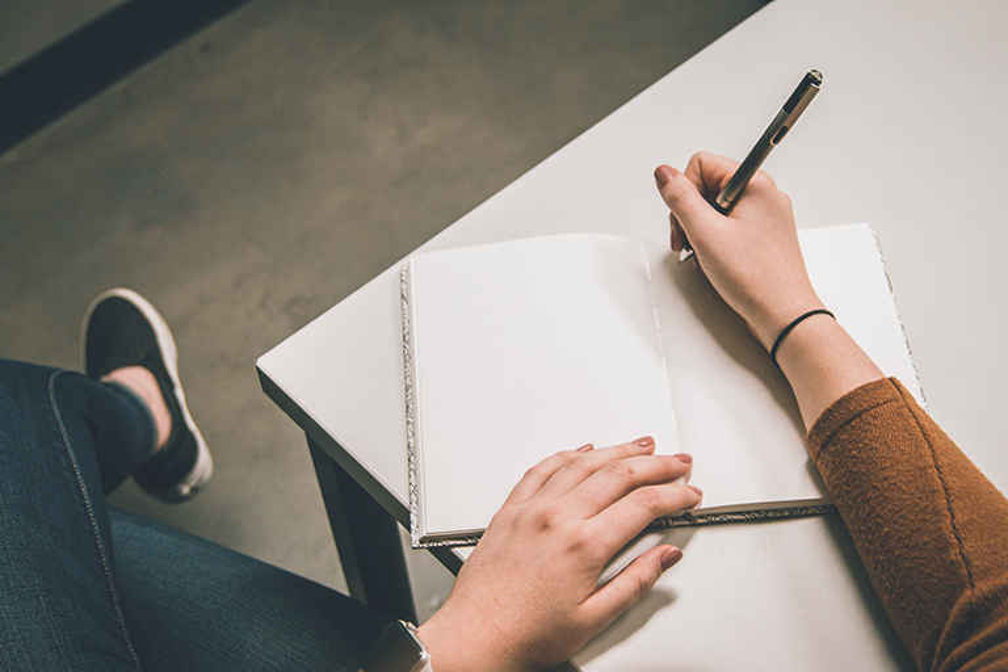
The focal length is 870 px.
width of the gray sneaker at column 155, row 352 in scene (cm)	9.1
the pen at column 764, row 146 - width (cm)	0.9
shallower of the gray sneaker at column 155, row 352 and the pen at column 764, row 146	pen
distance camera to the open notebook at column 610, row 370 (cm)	47.6
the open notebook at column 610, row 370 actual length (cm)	27.9
